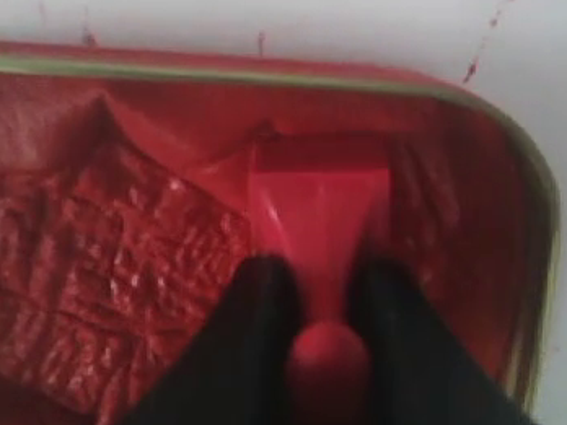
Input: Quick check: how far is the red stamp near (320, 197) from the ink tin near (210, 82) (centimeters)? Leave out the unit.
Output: 2.5
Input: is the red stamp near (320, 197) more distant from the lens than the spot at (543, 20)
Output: no
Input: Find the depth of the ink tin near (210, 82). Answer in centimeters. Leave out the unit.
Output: 11.8
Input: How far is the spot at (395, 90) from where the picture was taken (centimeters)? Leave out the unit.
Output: 11.8
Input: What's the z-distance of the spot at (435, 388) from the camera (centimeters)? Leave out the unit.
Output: 8.5
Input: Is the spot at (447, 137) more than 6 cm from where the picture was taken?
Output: yes
